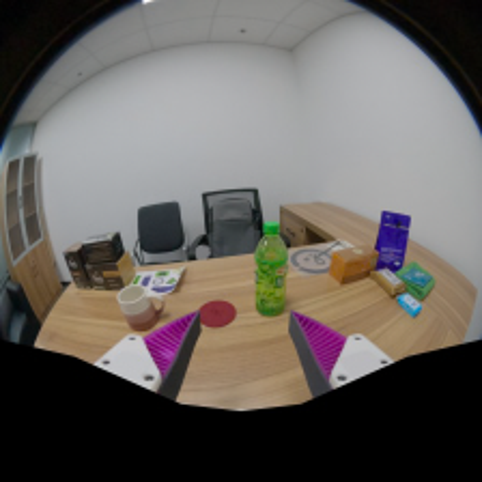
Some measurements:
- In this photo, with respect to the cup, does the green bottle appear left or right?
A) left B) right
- B)
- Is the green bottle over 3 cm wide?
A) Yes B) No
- A)
